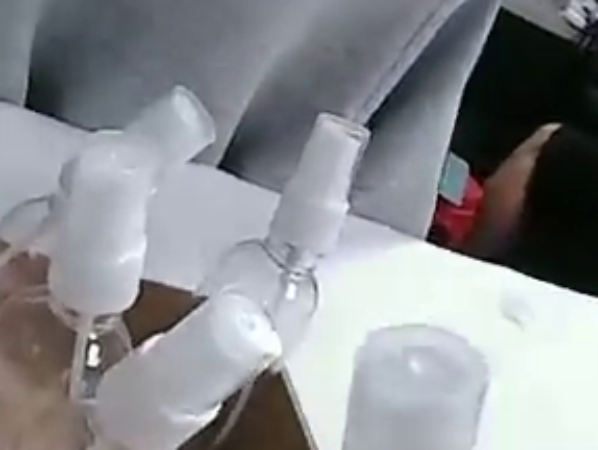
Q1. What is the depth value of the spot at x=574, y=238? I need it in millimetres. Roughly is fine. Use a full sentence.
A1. From the viewpoint of this photo, the spot at x=574, y=238 is 1623 millimeters away.

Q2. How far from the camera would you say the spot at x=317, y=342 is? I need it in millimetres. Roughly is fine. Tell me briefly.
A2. The spot at x=317, y=342 sits 477 millimeters from the camera.

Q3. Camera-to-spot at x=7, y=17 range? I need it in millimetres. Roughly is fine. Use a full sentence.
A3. The spot at x=7, y=17 lies at roughly 416 millimeters from the camera.

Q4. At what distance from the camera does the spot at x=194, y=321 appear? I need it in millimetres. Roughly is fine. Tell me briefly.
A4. The spot at x=194, y=321 sits 188 millimeters from the camera.

